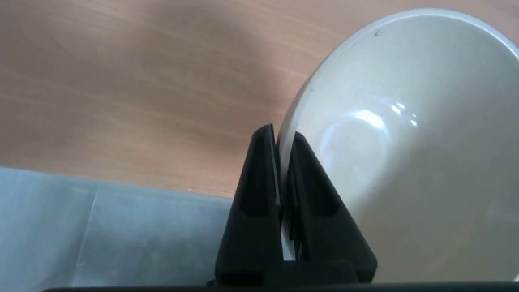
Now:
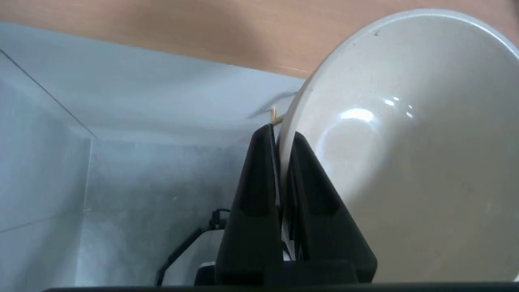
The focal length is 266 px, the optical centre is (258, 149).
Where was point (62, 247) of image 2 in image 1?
out of view
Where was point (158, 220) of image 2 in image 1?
[152, 279]
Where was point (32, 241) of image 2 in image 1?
out of view
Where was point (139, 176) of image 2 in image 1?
[138, 231]
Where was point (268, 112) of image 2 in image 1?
hidden
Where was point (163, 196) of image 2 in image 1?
[160, 253]
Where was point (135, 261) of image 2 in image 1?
out of view
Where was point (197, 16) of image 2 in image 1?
[184, 149]
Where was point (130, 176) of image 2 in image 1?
[129, 230]
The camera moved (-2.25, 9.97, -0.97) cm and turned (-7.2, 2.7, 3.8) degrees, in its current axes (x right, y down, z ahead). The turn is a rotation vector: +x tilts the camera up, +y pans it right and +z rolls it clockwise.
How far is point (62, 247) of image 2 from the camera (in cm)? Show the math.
In image 1: out of view, so can't triangulate
Depth: about 70.1 cm
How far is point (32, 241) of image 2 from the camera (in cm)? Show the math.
In image 1: out of view, so can't triangulate
Depth: about 54.2 cm
